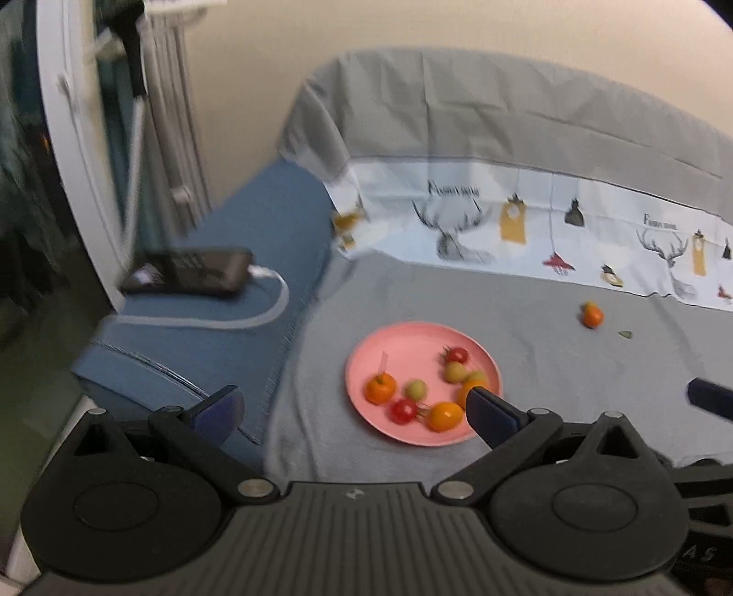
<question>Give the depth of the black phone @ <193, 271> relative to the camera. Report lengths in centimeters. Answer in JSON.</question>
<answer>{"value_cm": 35.1}</answer>
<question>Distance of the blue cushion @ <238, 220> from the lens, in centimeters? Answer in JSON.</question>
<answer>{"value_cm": 48.1}</answer>
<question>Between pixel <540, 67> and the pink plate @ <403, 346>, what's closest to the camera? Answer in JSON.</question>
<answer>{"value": "pink plate @ <403, 346>"}</answer>
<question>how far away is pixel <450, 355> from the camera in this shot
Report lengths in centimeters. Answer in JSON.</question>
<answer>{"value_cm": 44.8}</answer>
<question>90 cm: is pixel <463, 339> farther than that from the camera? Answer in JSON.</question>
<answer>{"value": false}</answer>
